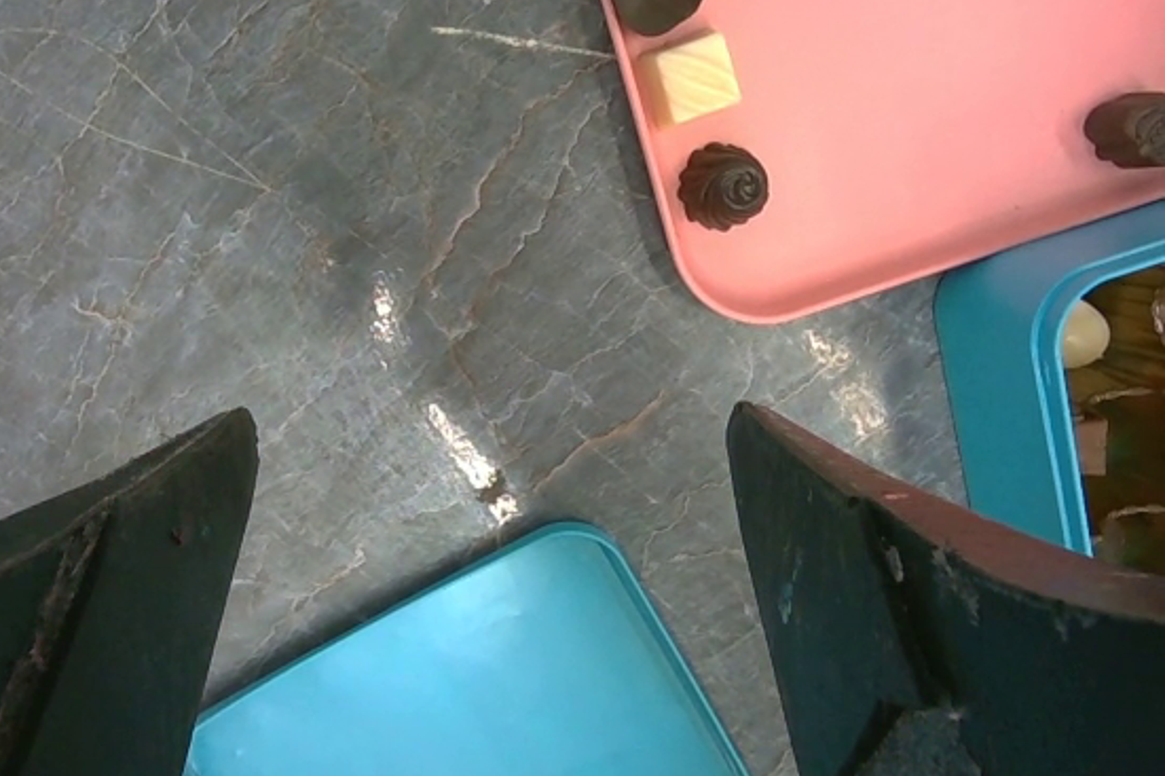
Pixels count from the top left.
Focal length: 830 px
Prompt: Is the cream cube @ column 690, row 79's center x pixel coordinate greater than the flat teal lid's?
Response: yes

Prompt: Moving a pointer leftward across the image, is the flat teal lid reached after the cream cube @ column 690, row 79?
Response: yes

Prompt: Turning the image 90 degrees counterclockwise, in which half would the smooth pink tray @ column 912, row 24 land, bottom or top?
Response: top

